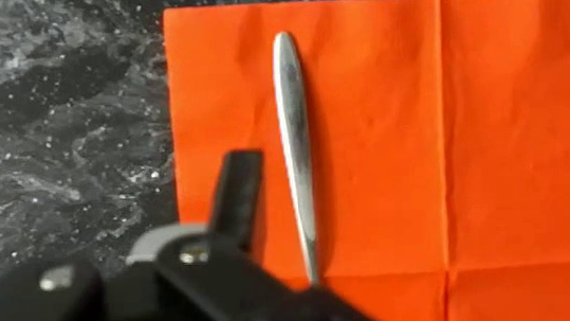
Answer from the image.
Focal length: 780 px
the spot at (x=509, y=309) camera distance: 0.368 metres
depth at the spot at (x=338, y=128): 0.349 metres
the spot at (x=489, y=66) distance from viewpoint: 0.342 metres
viewer distance to the spot at (x=549, y=232): 0.359 metres
the spot at (x=102, y=168) camera range: 0.359 metres
the spot at (x=492, y=52) distance from viewpoint: 0.340 metres
range to the spot at (x=168, y=320): 0.115 metres
est. distance the spot at (x=338, y=128) to the spot at (x=549, y=232): 0.111 metres
